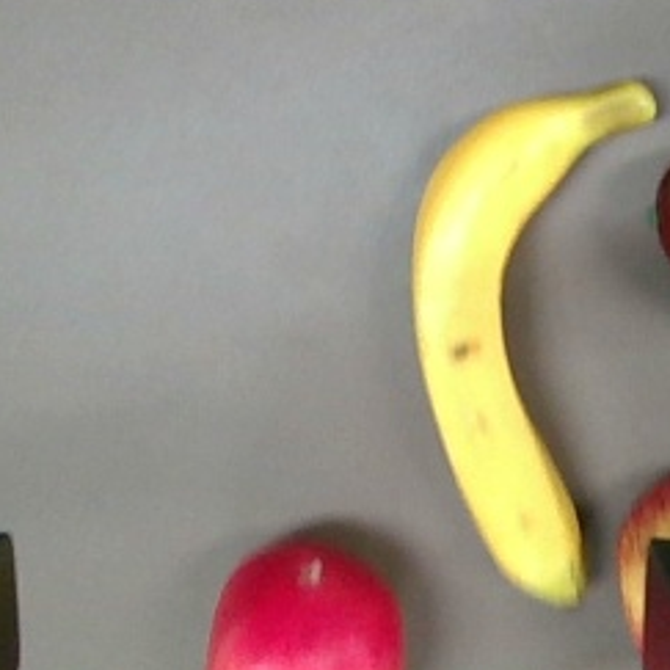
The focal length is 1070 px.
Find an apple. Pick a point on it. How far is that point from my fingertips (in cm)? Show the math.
Where the fingertips would meet: pixel (330, 595), depth ≈ 16.4 cm
Apple: pixel (307, 660), depth ≈ 37.0 cm
Ahead = object depth - fingertip depth = 37.0 - 16.4 = 20.6 cm
Right of the fingertips ≈ -2.1 cm
Down from the fingertips ≈ 10.1 cm
Distance = sqrt(ahead^2 + right^2 + down^2) = sqrt(20.6^2 + (-2.1)^2 + 10.1^2) = 23.0 cm
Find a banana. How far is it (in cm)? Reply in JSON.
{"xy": [514, 158], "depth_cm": 37.0}
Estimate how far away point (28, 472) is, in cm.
45.1
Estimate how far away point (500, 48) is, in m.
0.40
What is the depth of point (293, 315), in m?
0.42
